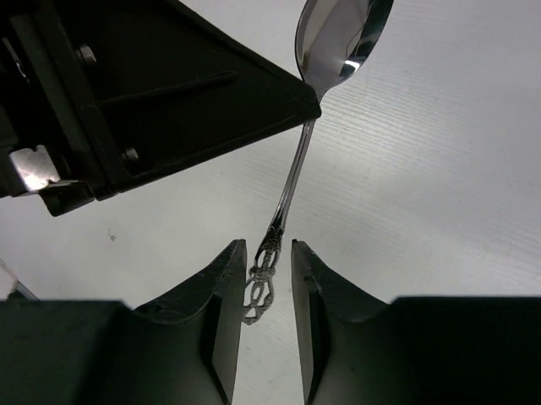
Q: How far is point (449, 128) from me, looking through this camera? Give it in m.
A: 0.261
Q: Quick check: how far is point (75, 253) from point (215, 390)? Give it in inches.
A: 16.6
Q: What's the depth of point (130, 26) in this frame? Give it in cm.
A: 9.9
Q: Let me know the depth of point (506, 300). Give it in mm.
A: 35
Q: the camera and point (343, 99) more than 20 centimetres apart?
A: Yes
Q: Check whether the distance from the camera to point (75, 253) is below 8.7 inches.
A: No
